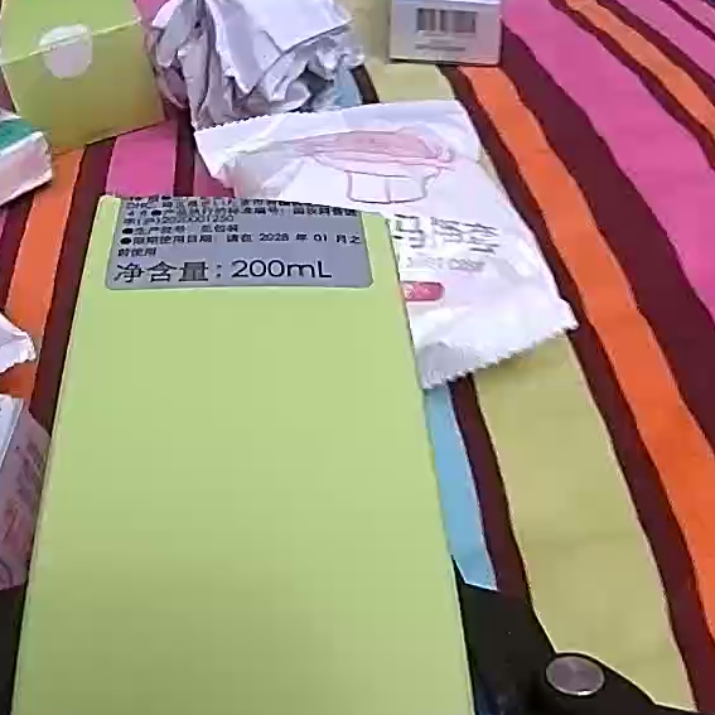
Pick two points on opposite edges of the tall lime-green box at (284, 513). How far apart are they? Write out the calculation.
Physical size ≈ 4.8 cm
Edges: (42, 493), (444, 527)
Size in the image = sqrt((444 - 42)^2 + (527 - 493)^2) = 403 px
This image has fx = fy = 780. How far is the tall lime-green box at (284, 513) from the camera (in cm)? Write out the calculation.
Depth = focal length * physical size / size in the image = 780 * 4.8 / 403 = 9.3 cm
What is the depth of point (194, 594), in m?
0.081
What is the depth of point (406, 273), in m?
0.182
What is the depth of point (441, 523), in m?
0.087
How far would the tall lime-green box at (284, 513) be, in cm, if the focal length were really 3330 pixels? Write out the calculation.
Depth = focal length * physical size / size in the image = 3330 * 4.8 / 403 = 39.7 cm
